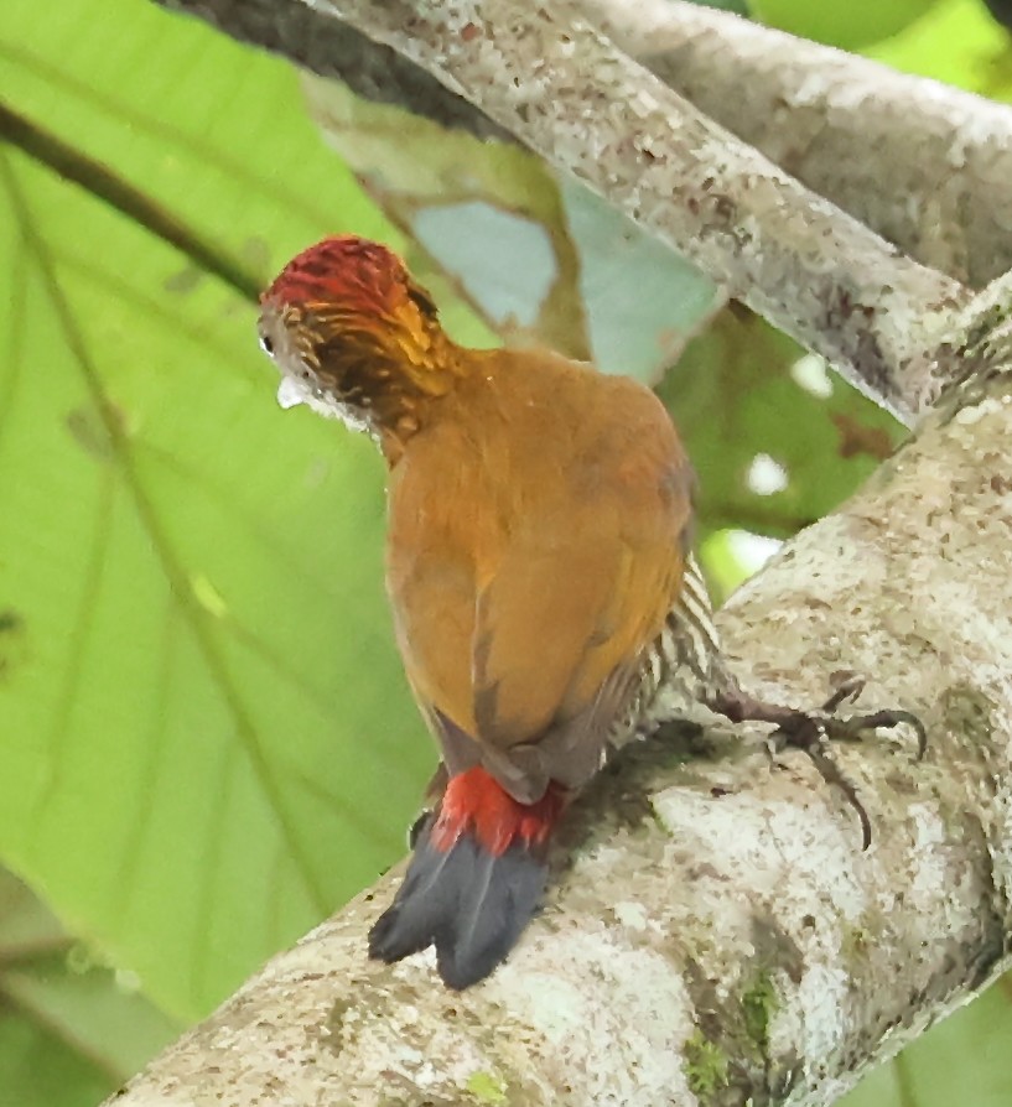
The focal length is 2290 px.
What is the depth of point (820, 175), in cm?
61.6
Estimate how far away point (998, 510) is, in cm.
45.4
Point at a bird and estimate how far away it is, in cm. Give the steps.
Position in the image: (512, 581)
Opposite edges: (382, 247), (536, 909)
Size in pixels = sqrt((536 - 382)**2 + (909 - 247)**2) = 680 px
Real size ~ 13.0 cm
Distance from the camera = focal length * real size / size in pixels = 2290 * 13.0 / 680 = 43.8 cm
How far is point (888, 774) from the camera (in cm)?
40.5
